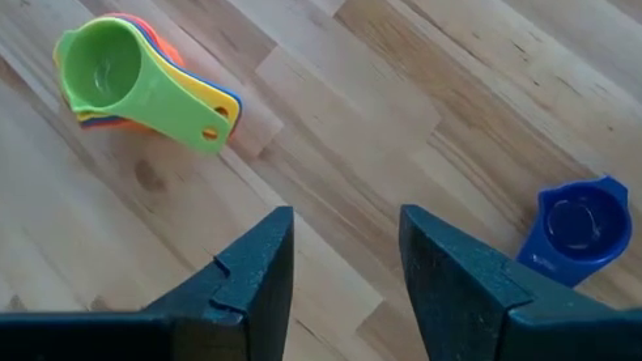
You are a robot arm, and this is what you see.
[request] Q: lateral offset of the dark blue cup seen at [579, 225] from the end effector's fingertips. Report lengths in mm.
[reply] right: 169 mm
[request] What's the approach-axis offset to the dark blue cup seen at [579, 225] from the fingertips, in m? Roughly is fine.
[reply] 0.15 m
